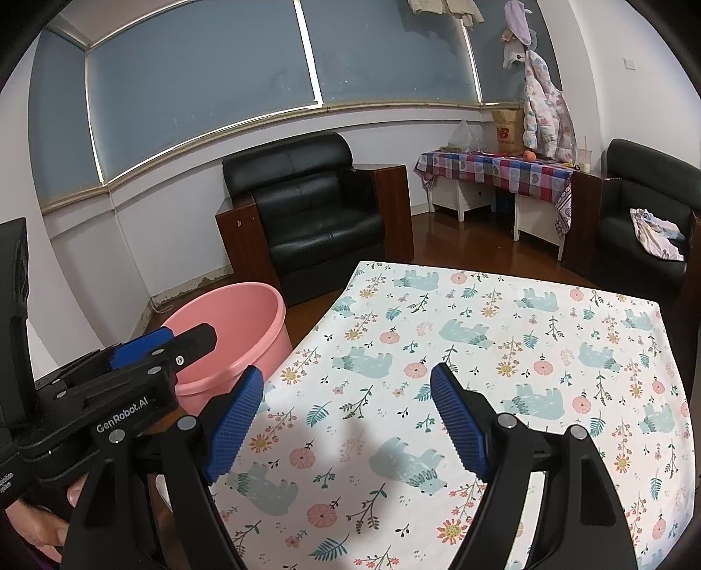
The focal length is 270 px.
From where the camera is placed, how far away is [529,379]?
0.706 feet

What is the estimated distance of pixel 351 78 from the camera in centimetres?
143.2

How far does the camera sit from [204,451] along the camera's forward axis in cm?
6.2

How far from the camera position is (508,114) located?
126.7 centimetres

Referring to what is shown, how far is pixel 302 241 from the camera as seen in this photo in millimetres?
1140

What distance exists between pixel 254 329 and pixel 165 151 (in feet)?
5.295

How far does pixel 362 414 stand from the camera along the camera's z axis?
0.760 ft

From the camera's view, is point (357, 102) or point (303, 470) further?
point (357, 102)

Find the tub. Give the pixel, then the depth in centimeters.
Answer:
(246, 316), 42.8 centimeters

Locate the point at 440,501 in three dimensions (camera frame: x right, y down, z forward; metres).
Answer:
(0.067, 0.148, 0.147)

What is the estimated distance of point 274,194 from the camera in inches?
55.45

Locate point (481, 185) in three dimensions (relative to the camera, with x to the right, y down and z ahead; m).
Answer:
(1.046, -0.889, 1.812)

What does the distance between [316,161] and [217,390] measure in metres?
1.538

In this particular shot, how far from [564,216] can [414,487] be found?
145.4 cm

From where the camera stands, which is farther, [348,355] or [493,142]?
[493,142]

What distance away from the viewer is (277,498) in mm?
167

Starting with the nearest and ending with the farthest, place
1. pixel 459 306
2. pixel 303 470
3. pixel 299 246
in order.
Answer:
pixel 303 470
pixel 459 306
pixel 299 246

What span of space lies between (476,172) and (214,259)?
187.7 centimetres

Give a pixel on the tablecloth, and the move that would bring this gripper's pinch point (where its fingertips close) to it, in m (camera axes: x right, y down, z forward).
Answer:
(548, 333), offset (0.232, 0.005, 0.122)
